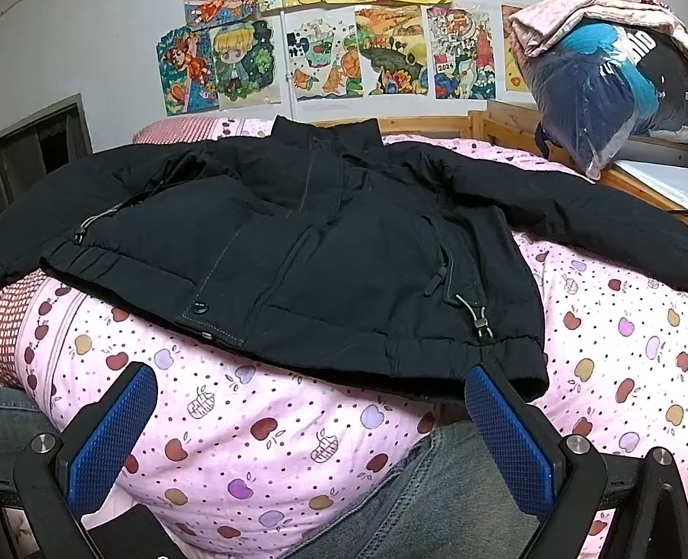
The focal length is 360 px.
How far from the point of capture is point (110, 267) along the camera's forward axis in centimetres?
32.5

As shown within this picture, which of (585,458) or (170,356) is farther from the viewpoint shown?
(170,356)

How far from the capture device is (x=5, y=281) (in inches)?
11.93

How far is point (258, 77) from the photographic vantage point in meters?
1.23

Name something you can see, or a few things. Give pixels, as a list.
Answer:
- toggle cords (478,317)

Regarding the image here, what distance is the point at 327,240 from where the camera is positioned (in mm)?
361

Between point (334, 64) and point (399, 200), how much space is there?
0.97 m

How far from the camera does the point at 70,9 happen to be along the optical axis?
0.97 metres

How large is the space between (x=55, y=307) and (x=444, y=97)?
4.543 feet

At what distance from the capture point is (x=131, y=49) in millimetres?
1132

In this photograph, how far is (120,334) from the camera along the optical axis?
294 mm

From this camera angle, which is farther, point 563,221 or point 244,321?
point 563,221

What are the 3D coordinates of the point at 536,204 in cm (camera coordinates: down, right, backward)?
(-9.4, 25.6, -43.1)

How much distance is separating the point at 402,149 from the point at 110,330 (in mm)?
617

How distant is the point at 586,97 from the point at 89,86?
1.84 meters

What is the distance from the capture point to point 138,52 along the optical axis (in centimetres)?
114.4

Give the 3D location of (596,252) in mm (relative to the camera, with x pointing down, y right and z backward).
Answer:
(-28, 320, -383)

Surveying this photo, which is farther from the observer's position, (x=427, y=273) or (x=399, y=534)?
(x=427, y=273)
